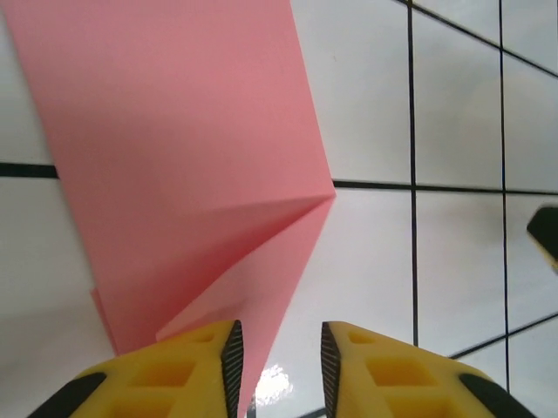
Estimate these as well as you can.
Checking: how far is the paper at (x=193, y=157) from my camera right now? Measure in centimeters.
=> Somewhere near 12.1 cm.
Need depth of the spot at pixel (x=355, y=332) from the camera. Measure in centimeters.
=> I'd estimate 8.1 cm.
Estimate how far the spot at pixel (x=435, y=186) lies from the paper at (x=193, y=157) in the physical scene. Measure in centimeters.
=> Estimated: 14.1 cm.
Estimate the depth separation of the spot at pixel (x=121, y=233) relative to the spot at pixel (x=215, y=391). Measure in centimeters.
=> Around 4.5 cm deeper.
